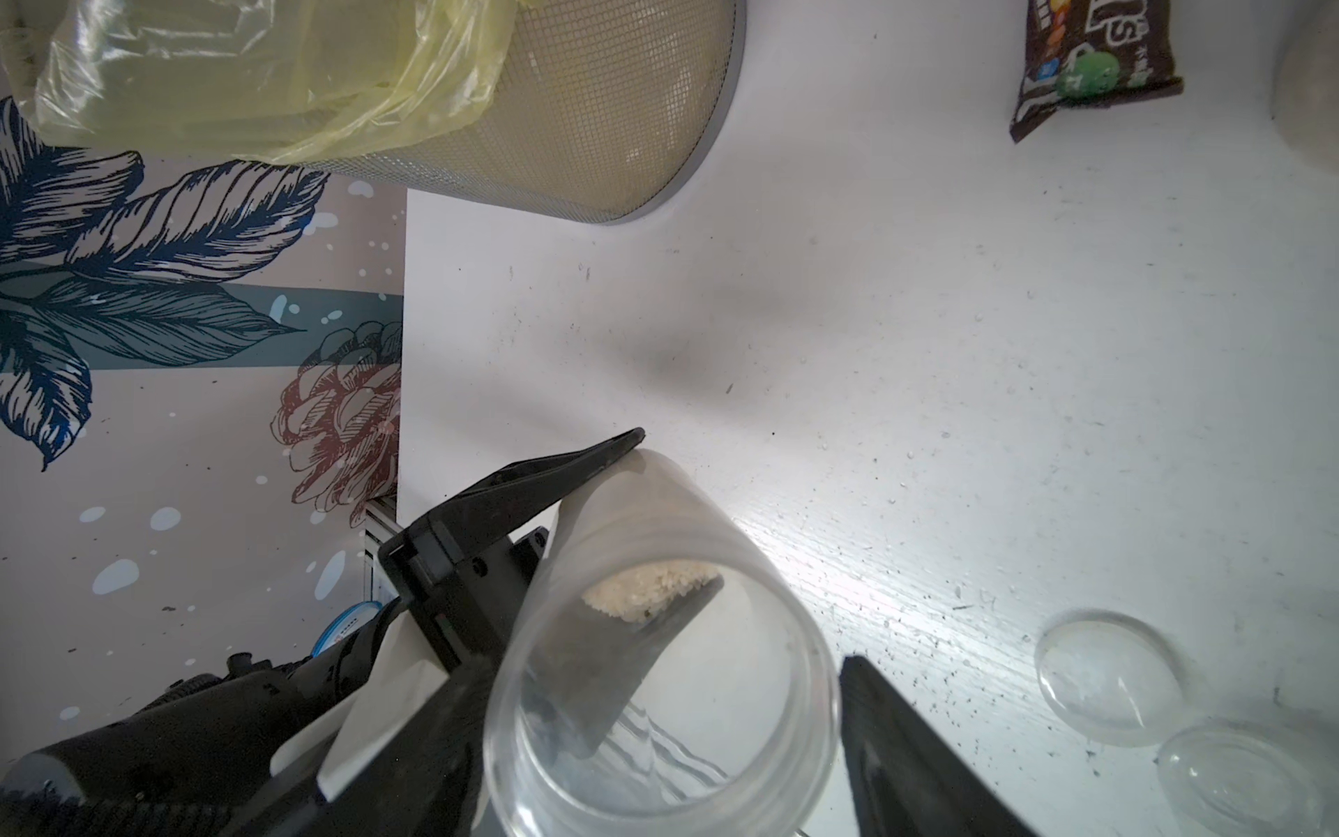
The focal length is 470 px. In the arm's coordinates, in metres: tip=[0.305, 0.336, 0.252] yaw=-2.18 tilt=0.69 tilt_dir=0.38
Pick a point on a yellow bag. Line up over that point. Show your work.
Yellow bag: pixel (253, 79)
Going straight down, the gripper lands at: (888, 467)
Error right in the picture ≈ -0.131 m
Error up in the picture ≈ 0.134 m
Picture right, in the arm's axes = (cos(yaw), sin(yaw)) = (cos(-2.18), sin(-2.18)) = (-0.572, -0.820)
Picture up, in the arm's axes = (-sin(yaw), cos(yaw)) = (0.820, -0.572)
Move = error right · picture right + error up · picture up = -0.131 · (-0.572, -0.820) + 0.134 · (0.820, -0.572) = (0.185, 0.031) m
Target = tip + move = (0.305, 0.336) + (0.185, 0.031) = (0.490, 0.367) m
Distance to move = √(0.185² + 0.031²) = 0.188 m
Lined up before moving (within 0.02 m)? 0.188 ≥ 0.02, so no
